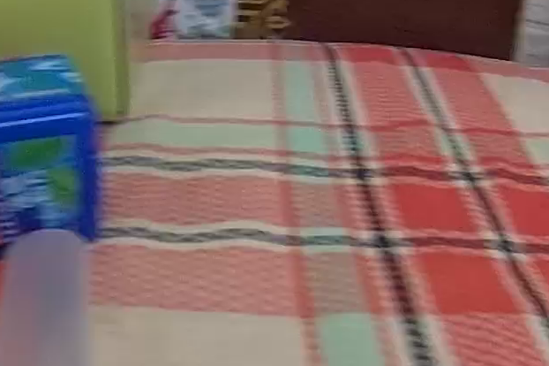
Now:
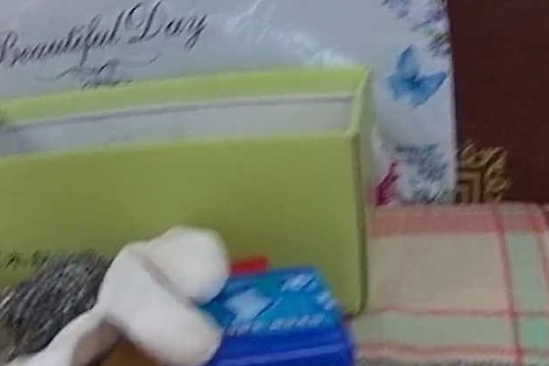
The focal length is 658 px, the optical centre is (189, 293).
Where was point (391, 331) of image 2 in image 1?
[152, 135]
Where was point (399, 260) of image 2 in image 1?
[167, 78]
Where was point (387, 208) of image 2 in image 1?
[162, 40]
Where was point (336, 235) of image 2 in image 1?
[95, 37]
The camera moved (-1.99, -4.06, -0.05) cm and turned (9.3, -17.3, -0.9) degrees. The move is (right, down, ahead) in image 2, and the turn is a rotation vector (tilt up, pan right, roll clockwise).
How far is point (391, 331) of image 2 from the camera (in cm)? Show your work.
Match in image 1: (152, 135)
Lens distortion: too large to triangulate
Depth ~ 29.1 cm
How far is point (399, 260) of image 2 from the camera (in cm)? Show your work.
Match in image 1: (167, 78)
Lens distortion: too large to triangulate
Depth ~ 34.5 cm
